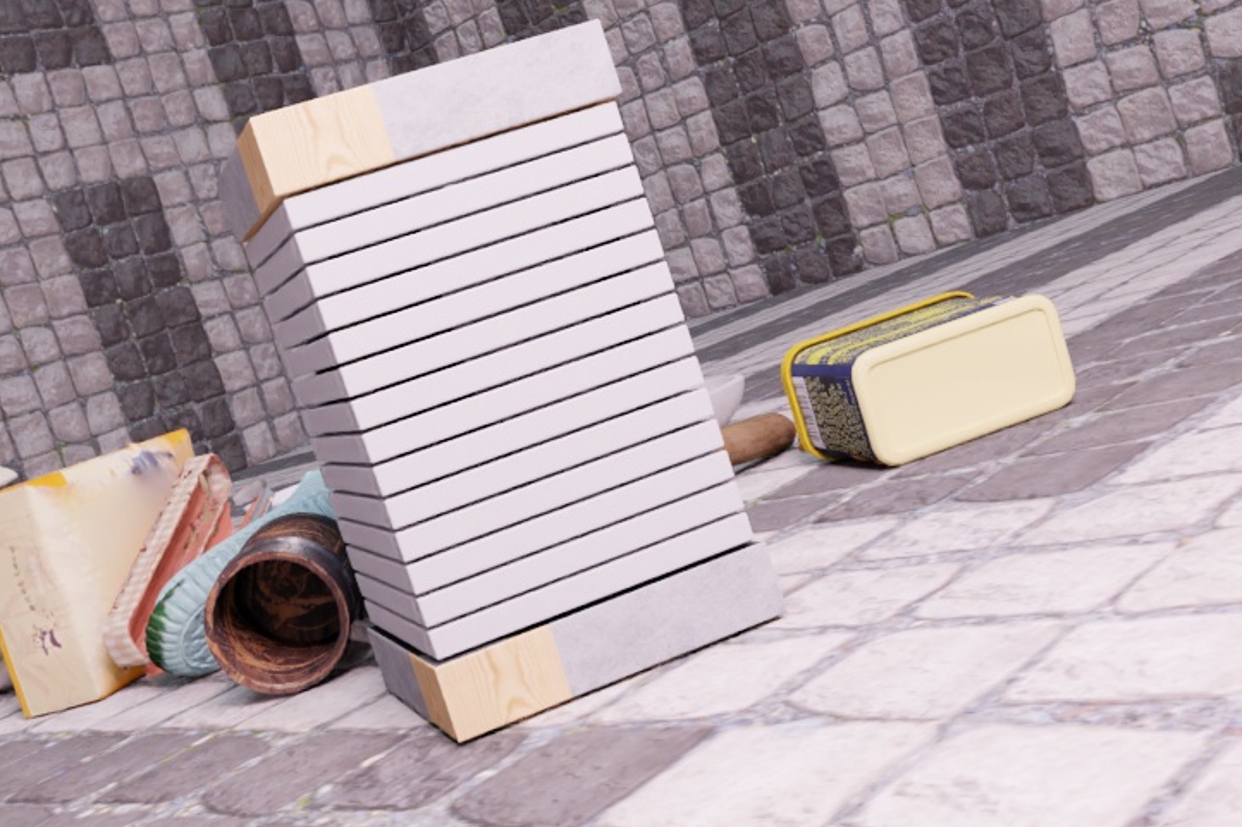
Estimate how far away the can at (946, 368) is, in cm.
93.1
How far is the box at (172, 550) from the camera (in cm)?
102.2
